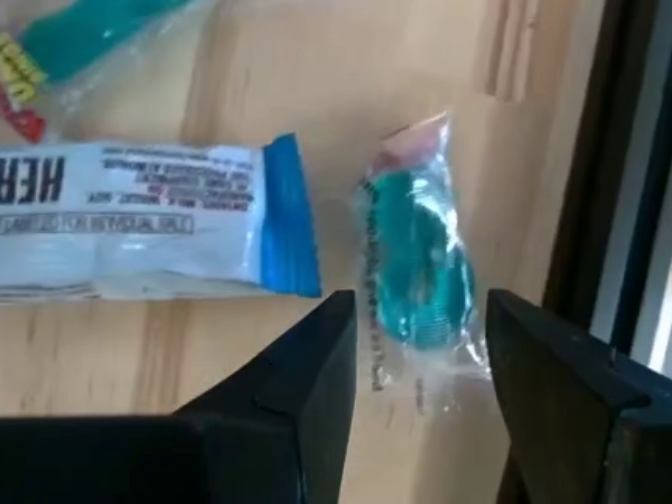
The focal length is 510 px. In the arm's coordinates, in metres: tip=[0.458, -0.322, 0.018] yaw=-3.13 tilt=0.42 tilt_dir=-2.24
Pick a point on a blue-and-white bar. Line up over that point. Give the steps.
Blue-and-white bar: at (78, 217)
Going straight down, the gripper lands at: (421, 304)
Error right in the picture ≈ -0.068 m
Error up in the picture ≈ 0.020 m
Picture right, in the arm's axes = (cos(yaw), sin(yaw)) = (cos(-3.13), sin(-3.13)) = (-1.000, -0.012)
Picture up, in the arm's axes = (-sin(yaw), cos(yaw)) = (0.012, -1.000)
Move = error right × picture right + error up × picture up = -0.068 × (-1.000, -0.012) + 0.020 × (0.012, -1.000) = (0.068, -0.019) m
Goal = tip + move = (0.458, -0.322) + (0.068, -0.019) = (0.526, -0.341) m
Distance to move = √(0.068² + (-0.019)²) = 0.071 m
Lined up already (within 0.02 m)? 0.071 ≥ 0.02, so no
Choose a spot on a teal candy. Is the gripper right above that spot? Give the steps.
Teal candy: at (416, 262)
Going straight down, the gripper lands at: (421, 304)
Error right in the picture ≈ -0.002 m
Error up in the picture ≈ 0.010 m
Picture right, in the arm's axes = (cos(yaw), sin(yaw)) = (cos(-3.13), sin(-3.13)) = (-1.000, -0.012)
Picture up, in the arm's axes = (-sin(yaw), cos(yaw)) = (0.012, -1.000)
Move = error right × picture right + error up × picture up = -0.002 × (-1.000, -0.012) + 0.010 × (0.012, -1.000) = (0.002, -0.010) m
Goal = tip + move = (0.458, -0.322) + (0.002, -0.010) = (0.460, -0.332) m
Distance to move = √(0.002² + (-0.010)²) = 0.010 m
Lined up (within 0.02 m)? 0.010 < 0.02, so yes
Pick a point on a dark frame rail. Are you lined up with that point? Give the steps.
Dark frame rail: at (652, 178)
Going straight down, the gripper lands at: (421, 304)
Error right in the picture ≈ 0.055 m
Error up in the picture ≈ 0.029 m
Picture right, in the arm's axes = (cos(yaw), sin(yaw)) = (cos(-3.13), sin(-3.13)) = (-1.000, -0.012)
Picture up, in the arm's axes = (-sin(yaw), cos(yaw)) = (0.012, -1.000)
Move = error right × picture right + error up × picture up = 0.055 × (-1.000, -0.012) + 0.029 × (0.012, -1.000) = (-0.055, -0.030) m
Goal = tip + move = (0.458, -0.322) + (-0.055, -0.030) = (0.403, -0.352) m
Distance to move = √((-0.055)² + (-0.030)²) = 0.063 m
Lined up (within 0.02 m)? 0.063 ≥ 0.02, so no
